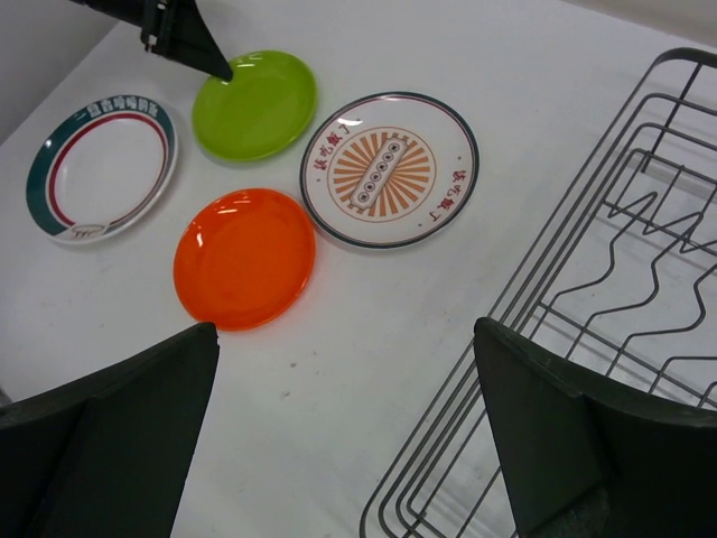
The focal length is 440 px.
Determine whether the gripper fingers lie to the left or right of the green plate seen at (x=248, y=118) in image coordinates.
right
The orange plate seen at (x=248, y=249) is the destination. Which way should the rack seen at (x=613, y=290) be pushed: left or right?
left
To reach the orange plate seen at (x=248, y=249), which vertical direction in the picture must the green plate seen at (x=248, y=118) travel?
down
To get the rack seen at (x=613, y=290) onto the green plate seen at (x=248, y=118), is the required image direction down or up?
up
